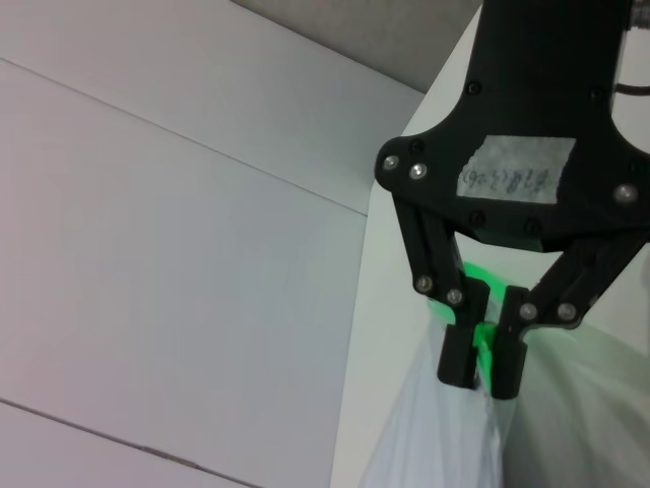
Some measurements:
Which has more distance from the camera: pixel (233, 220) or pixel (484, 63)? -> Pixel (233, 220)
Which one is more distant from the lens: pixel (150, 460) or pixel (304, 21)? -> Pixel (304, 21)
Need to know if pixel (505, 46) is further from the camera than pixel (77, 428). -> Nope
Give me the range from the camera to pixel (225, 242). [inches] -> 27.9 inches
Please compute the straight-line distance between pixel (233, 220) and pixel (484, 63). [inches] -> 22.6 inches
